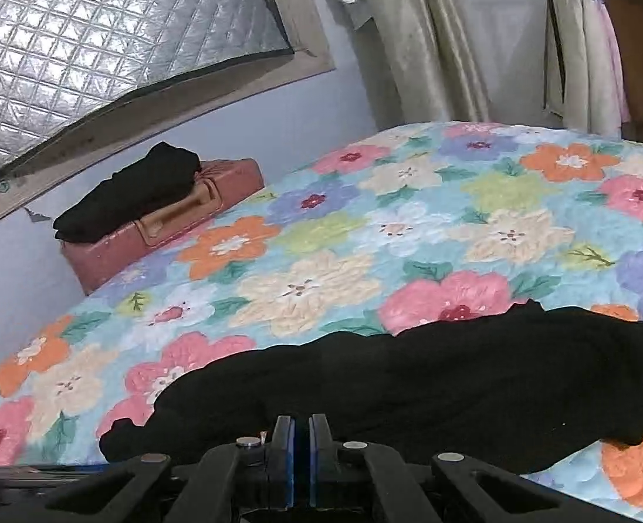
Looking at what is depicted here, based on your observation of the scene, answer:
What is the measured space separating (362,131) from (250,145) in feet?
1.536

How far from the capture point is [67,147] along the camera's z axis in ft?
2.915

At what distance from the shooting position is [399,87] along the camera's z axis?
1.283 meters

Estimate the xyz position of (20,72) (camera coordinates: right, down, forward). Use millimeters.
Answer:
(-650, -453, 740)

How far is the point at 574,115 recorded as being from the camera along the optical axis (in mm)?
932

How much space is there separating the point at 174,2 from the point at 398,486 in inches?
44.95

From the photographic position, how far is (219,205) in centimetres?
87.2

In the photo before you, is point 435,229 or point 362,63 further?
point 362,63

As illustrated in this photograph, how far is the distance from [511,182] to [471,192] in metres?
0.071

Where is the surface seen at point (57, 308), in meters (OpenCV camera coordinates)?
(-0.650, 0.096, 0.938)

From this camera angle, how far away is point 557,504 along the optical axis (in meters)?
0.062

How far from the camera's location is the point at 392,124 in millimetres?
1537

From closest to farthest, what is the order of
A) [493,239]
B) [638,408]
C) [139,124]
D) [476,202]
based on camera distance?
[638,408]
[493,239]
[476,202]
[139,124]

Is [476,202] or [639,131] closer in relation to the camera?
[476,202]

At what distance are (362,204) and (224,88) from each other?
27.53 inches

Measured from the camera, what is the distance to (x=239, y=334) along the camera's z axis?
1.469 feet

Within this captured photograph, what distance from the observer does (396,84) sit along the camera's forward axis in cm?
128.2

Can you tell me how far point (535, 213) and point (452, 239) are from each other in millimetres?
125

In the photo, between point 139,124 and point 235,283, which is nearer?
point 235,283

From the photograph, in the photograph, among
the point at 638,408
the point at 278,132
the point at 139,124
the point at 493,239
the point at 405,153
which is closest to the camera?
the point at 638,408

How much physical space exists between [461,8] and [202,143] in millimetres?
1025

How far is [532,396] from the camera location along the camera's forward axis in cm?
26.4

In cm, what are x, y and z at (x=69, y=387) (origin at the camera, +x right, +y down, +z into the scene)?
(-31.2, 14.7, 46.0)
